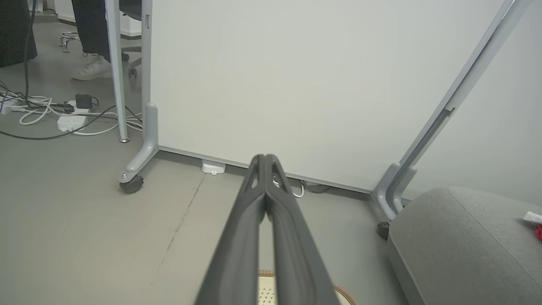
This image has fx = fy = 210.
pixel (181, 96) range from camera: 27.2 inches
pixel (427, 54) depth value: 24.4 inches
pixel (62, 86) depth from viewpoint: 45.7 inches
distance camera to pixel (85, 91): 46.2 inches
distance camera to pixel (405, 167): 33.2 inches
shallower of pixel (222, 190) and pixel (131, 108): Pixel (222, 190)
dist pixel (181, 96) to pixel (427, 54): 31.4 inches
